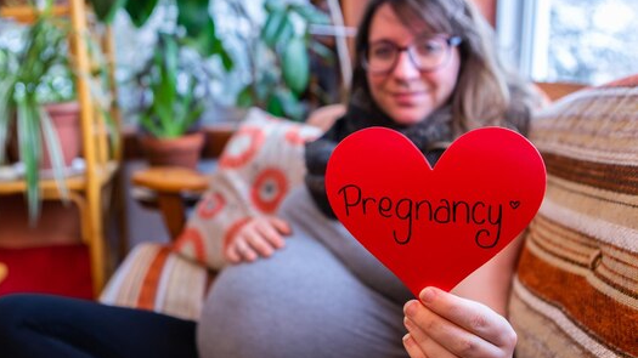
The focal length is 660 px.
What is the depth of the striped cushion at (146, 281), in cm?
151.9
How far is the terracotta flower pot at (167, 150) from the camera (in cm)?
211.7
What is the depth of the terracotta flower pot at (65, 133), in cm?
195.9
